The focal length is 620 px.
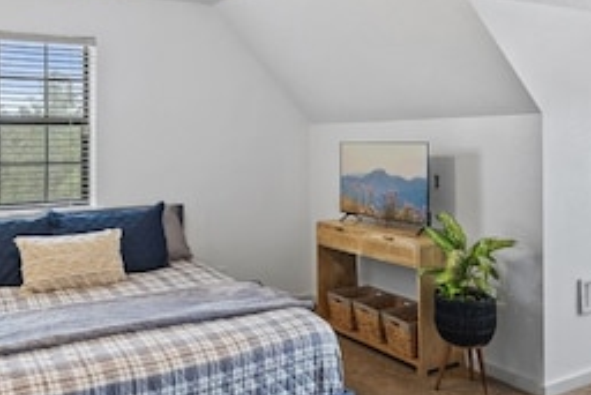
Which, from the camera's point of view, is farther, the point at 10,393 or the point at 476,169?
the point at 476,169

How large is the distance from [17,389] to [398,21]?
2788 mm

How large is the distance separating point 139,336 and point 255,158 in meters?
2.63

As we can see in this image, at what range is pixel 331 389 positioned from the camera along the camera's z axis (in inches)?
125

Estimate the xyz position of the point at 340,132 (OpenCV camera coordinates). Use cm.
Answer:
(38, -58, 529)

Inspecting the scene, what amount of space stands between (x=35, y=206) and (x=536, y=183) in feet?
11.2

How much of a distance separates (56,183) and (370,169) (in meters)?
2.32

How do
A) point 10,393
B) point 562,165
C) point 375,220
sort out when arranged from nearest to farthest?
point 10,393 → point 562,165 → point 375,220

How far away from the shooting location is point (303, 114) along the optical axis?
5581mm

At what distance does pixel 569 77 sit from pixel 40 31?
3.57 meters

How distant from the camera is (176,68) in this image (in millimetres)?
4870

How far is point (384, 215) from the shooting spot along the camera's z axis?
448cm

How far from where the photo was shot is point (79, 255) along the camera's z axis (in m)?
3.94

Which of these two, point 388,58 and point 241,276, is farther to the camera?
point 241,276

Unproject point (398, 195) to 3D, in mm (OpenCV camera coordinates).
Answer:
(715, -37, 4358)

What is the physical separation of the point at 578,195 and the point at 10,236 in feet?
11.7

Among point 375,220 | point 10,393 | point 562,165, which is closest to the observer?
point 10,393

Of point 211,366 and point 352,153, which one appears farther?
point 352,153

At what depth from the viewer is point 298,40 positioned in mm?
4594

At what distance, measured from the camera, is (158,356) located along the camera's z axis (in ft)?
9.09

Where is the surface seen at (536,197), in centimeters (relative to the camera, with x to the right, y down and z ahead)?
(143, -2, 370)

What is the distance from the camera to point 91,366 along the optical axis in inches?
104

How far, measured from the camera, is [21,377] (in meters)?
2.52
